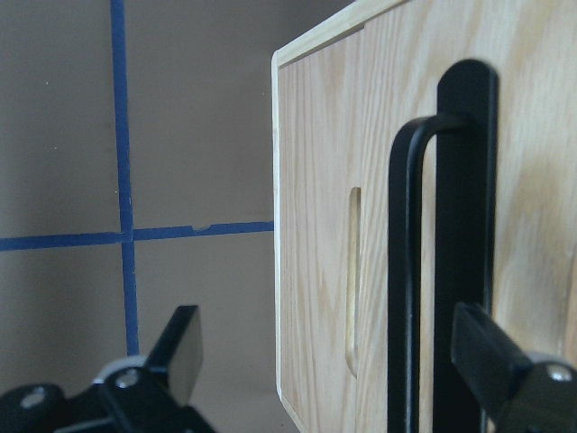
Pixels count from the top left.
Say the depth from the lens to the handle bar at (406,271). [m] 0.152 metres.
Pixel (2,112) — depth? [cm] 30.0 centimetres.
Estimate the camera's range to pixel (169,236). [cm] 35.9 centimetres.
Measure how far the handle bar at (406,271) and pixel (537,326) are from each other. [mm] 47 millimetres.
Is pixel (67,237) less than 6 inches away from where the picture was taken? No.
